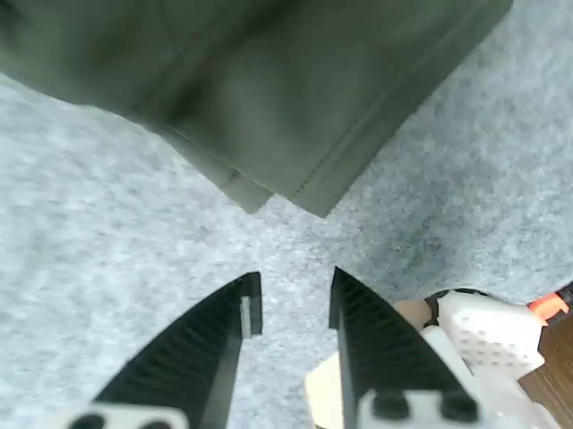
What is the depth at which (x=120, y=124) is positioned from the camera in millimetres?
145

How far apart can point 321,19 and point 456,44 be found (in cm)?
5.1

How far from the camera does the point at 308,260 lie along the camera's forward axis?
7.37 inches

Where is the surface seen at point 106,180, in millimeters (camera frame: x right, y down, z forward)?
(-68, -13, 154)

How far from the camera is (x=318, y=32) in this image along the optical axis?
0.139 m

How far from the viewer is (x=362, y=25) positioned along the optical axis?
140 millimetres

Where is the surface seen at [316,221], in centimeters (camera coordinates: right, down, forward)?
(1.4, 0.2, 17.8)

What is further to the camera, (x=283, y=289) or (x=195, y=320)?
(x=283, y=289)

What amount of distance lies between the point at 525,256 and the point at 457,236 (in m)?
0.037

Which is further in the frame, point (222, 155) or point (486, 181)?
point (486, 181)

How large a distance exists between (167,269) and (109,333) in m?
0.047

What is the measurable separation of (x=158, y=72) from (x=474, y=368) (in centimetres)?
22.1

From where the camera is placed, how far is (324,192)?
0.552 ft

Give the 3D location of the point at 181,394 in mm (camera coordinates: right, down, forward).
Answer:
(-21, 36, 83)

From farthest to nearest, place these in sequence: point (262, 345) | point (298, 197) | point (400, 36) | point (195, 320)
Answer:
point (262, 345), point (298, 197), point (400, 36), point (195, 320)

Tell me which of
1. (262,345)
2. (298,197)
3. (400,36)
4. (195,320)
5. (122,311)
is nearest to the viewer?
(195,320)

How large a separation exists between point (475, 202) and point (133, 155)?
14.6 centimetres

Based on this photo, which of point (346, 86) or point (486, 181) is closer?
point (346, 86)

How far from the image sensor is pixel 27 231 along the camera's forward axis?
0.160 meters

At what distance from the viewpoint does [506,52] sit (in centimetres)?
15.3

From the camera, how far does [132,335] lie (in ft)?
0.639

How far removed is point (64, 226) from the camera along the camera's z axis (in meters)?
0.161
